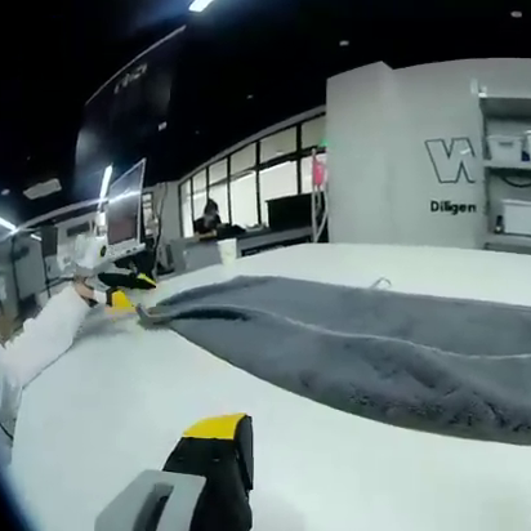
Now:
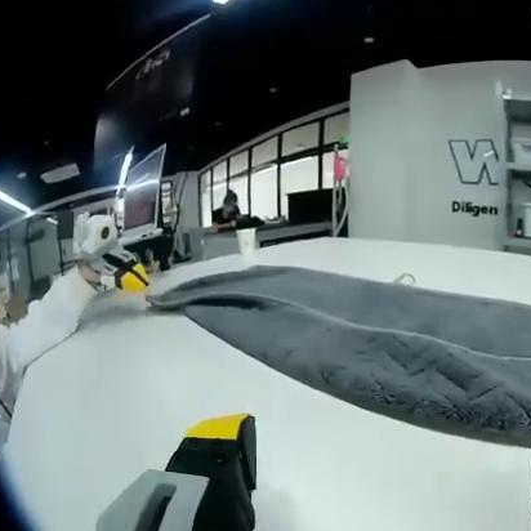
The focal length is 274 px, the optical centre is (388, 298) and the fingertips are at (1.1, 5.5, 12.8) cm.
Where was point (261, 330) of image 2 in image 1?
[246, 341]
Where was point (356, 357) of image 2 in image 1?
[334, 364]
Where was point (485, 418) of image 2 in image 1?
[452, 415]
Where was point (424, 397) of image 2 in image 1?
[395, 398]
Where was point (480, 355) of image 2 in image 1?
[450, 355]
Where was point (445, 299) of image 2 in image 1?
[420, 302]
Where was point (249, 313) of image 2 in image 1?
[233, 325]
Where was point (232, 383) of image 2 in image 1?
[219, 395]
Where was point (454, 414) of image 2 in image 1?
[423, 412]
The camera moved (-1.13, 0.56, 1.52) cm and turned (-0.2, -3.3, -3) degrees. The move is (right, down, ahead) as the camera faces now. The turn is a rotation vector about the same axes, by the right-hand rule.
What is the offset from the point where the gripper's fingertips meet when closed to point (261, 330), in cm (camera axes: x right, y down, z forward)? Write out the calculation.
In image 1: (246, 341)
Lens distortion: too large to triangulate
Estimated depth ≈ 26.9 cm
Right of the camera ≈ -13.5 cm
Down from the camera ≈ 3.4 cm
From the fingertips = (right, down, depth) − fingertips = (-13.5, 3.4, 26.9) − (1.1, 5.5, 12.8) = (-14.6, -2.1, 14.1) cm
Would closing now pinch that exact spot? no
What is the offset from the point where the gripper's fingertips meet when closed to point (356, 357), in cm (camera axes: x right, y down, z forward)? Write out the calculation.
In image 1: (334, 364)
Lens distortion: too large to triangulate
Estimated depth ≈ 22.2 cm
Right of the camera = (x − centre x) × depth ÷ focal length = (356 − 388) × 22.2 ÷ 274 = -2.6 cm
Down from the camera = (y − centre y) × depth ÷ focal length = (357 − 298) × 22.2 ÷ 274 = 4.8 cm
From the fingertips = (right, down, depth) − fingertips = (-2.6, 4.8, 22.2) − (1.1, 5.5, 12.8) = (-3.7, -0.7, 9.4) cm
Would closing now pinch that exact spot? no
